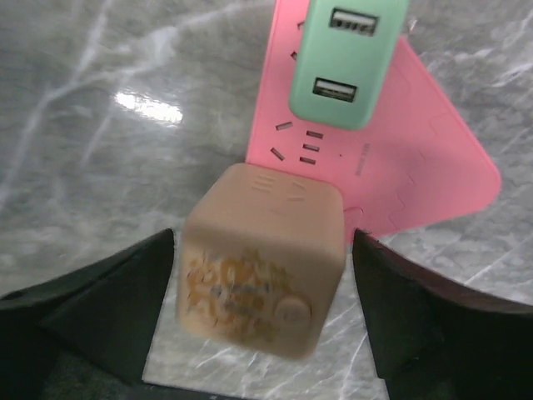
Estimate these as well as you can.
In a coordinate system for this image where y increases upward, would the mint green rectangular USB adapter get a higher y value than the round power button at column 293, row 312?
yes

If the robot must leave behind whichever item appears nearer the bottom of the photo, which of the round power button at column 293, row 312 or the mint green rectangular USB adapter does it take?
the mint green rectangular USB adapter

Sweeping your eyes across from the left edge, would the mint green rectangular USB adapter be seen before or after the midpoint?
after

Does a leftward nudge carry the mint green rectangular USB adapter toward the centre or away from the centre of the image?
toward the centre

